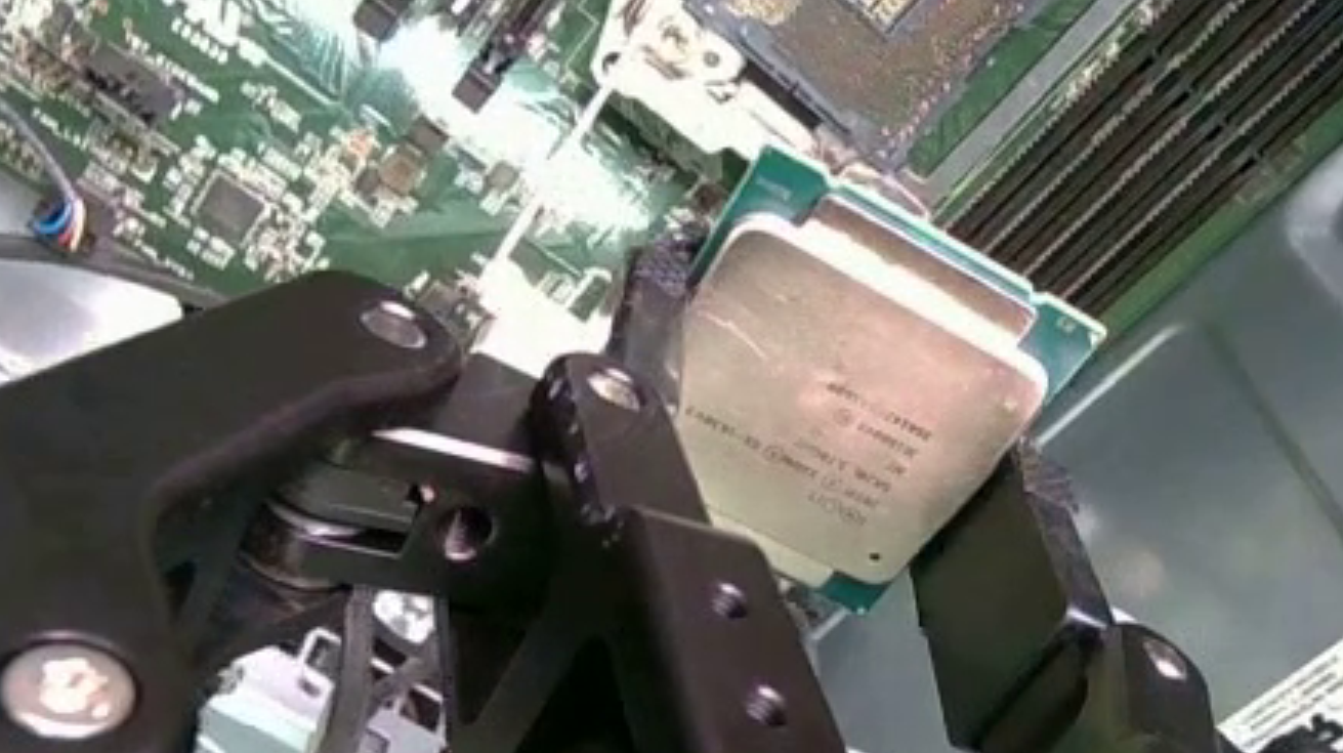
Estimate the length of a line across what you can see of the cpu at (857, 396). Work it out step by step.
Physical span ≈ 4.3 cm
Edge pixels: (689, 295), (987, 474)
Span in the image = sqrt((987 - 689)^2 + (474 - 295)^2) = 348 px
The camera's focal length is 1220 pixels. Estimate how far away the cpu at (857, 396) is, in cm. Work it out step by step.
Distance from the camera = focal length * physical span / span in the image = 1220 * 4.3 / 348 = 15.1 cm
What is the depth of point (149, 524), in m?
0.075
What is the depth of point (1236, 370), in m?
0.230
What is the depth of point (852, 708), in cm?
27.5
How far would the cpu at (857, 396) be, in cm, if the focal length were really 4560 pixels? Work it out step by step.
Distance from the camera = focal length * physical span / span in the image = 4560 * 4.3 / 348 = 56.3 cm
